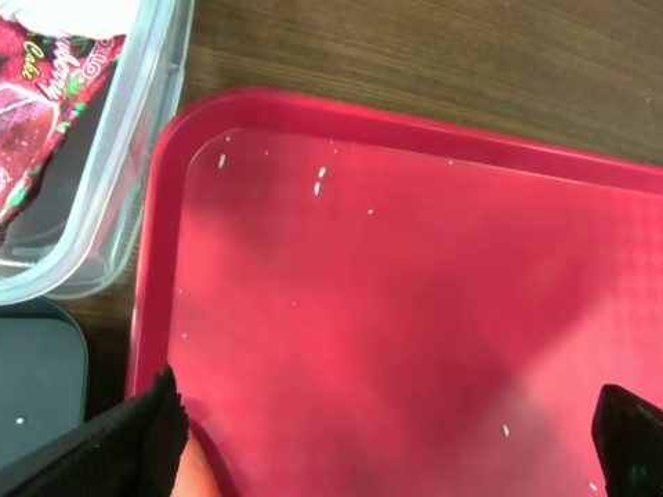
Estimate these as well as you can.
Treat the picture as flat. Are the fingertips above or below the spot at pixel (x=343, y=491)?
Above.
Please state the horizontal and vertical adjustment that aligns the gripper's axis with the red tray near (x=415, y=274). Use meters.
0.014 metres right, 0.050 metres down.
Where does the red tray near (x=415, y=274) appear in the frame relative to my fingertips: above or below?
Above.
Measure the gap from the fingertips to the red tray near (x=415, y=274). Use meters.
0.157 metres.
